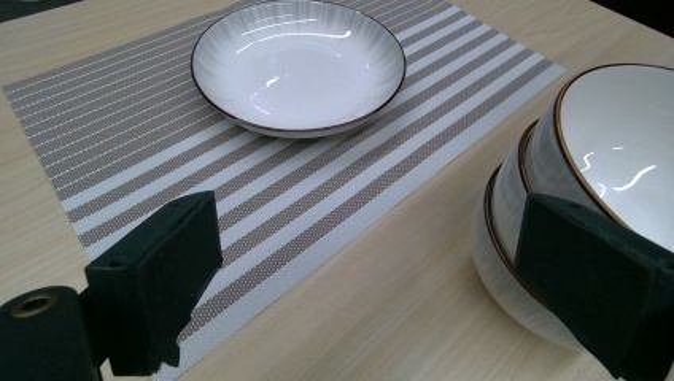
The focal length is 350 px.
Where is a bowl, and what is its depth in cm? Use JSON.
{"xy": [298, 61], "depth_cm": 32.9}
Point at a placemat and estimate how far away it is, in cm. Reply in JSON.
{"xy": [137, 146], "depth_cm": 26.9}
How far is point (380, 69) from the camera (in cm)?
31.7
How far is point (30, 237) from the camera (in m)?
0.224
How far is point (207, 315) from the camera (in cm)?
20.3
